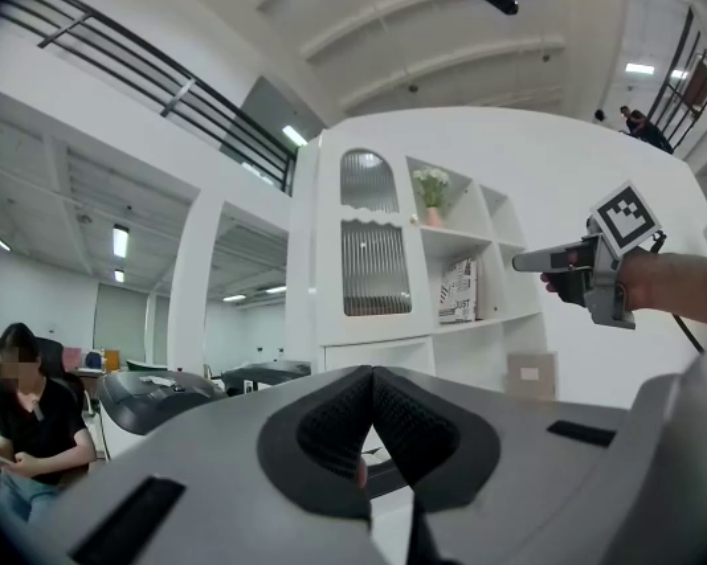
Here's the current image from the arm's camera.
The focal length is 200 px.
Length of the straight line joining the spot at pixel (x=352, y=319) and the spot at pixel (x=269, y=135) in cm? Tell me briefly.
Straight line: 289.8 cm.
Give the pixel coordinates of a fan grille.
I can't find the fan grille in this picture.
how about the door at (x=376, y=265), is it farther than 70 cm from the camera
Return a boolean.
False
